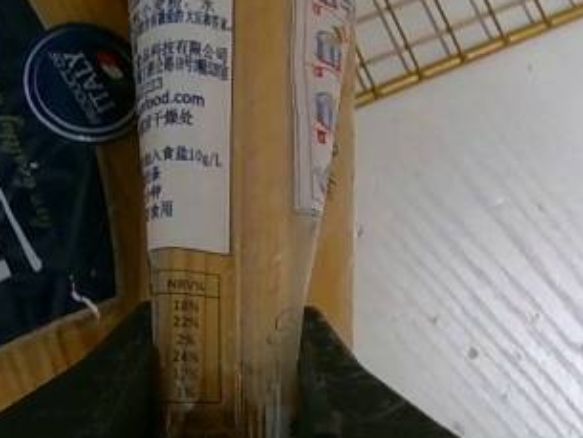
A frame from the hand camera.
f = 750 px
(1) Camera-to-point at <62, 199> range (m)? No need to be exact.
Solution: around 0.17 m
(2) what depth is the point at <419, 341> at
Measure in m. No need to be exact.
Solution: around 0.20 m
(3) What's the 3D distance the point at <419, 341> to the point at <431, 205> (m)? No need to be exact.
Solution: around 0.04 m
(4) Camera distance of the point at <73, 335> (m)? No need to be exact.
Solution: around 0.17 m
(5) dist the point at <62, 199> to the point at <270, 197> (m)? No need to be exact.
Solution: around 0.07 m
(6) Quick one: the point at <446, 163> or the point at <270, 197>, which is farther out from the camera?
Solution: the point at <446, 163>
